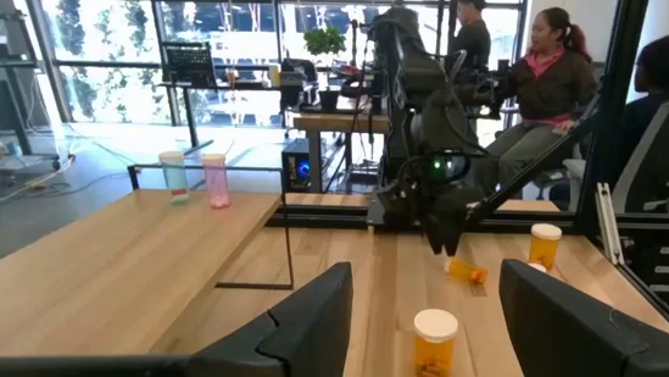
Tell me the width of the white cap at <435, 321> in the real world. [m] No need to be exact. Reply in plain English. The white cap at <435, 321> measures 0.04 m across.
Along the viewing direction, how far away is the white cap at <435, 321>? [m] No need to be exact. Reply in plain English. From the viewpoint of this photo, the white cap at <435, 321> is 0.41 m away.
